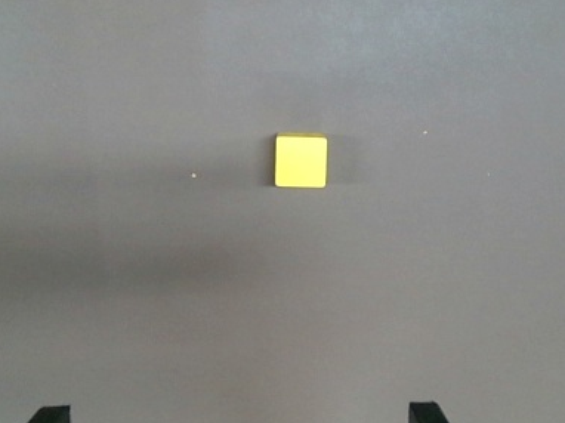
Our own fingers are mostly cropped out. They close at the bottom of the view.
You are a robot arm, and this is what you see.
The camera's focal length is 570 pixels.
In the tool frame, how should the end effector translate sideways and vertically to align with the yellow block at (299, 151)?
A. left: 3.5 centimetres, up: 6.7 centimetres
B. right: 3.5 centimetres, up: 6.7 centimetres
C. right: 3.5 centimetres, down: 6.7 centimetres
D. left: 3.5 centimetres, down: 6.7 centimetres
B. right: 3.5 centimetres, up: 6.7 centimetres
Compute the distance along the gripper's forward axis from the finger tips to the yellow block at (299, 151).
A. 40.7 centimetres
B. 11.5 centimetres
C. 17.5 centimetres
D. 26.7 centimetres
A. 40.7 centimetres
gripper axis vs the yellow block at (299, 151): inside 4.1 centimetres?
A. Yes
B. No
B. No
